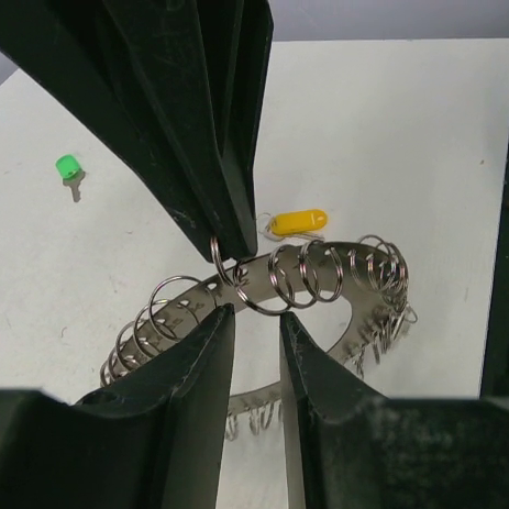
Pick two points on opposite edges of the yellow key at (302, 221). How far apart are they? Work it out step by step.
Actual size ~ 5.0 cm
Endpoints: (268, 227), (327, 218)
Size in pixels = sqrt((327 - 268)**2 + (227 - 218)**2) = 60 px
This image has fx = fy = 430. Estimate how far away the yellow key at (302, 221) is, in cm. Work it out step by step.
Distance = focal length * actual size / size in pixels = 430 * 5.0 / 60 = 35.8 cm
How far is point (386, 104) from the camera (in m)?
0.44
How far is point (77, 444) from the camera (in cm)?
4.1
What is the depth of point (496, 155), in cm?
37.0
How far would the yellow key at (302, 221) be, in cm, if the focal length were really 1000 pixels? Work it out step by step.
Distance = focal length * actual size / size in pixels = 1000 * 5.0 / 60 = 83.3 cm
